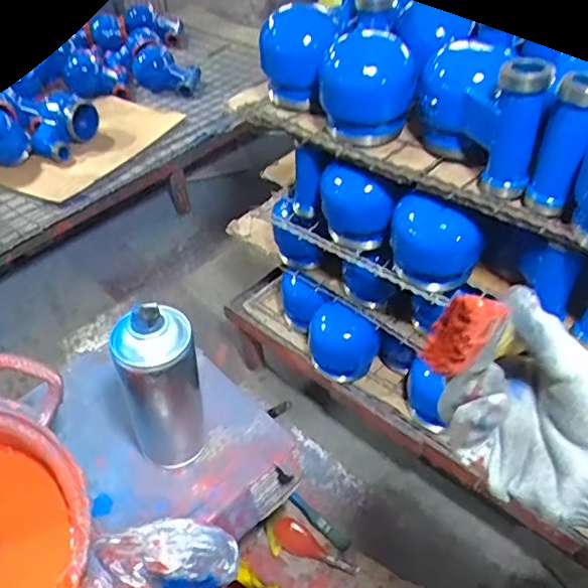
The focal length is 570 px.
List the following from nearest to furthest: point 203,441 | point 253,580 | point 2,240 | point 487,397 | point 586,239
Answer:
point 487,397, point 586,239, point 203,441, point 253,580, point 2,240

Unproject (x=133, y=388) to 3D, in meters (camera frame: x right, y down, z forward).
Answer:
(-0.130, 0.076, 0.465)

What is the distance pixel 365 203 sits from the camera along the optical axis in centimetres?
63.6

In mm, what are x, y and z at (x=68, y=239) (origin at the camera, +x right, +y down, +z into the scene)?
(-474, -116, 1207)

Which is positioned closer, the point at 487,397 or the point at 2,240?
the point at 487,397

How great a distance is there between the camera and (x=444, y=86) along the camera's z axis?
529mm

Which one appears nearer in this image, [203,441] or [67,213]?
[203,441]

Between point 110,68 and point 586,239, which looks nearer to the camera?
point 586,239

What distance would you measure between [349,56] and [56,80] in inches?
41.39

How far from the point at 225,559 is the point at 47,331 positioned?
2.389 ft

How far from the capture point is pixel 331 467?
32.70 inches

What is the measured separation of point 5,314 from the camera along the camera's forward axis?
3.532ft

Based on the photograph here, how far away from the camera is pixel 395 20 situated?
617 mm

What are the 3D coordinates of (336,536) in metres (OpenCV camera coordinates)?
(0.056, 0.317, 0.750)

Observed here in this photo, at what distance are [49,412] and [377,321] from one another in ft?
1.352

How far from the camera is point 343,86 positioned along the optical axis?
1.875 ft

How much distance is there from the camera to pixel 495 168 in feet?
1.666

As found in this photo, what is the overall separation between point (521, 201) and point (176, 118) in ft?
3.237

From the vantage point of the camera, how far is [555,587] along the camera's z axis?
70.9cm

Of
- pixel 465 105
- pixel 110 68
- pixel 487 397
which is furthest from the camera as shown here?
pixel 110 68

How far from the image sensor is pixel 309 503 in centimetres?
80.2

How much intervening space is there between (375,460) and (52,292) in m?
0.696

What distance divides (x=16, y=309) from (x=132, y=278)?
0.724ft
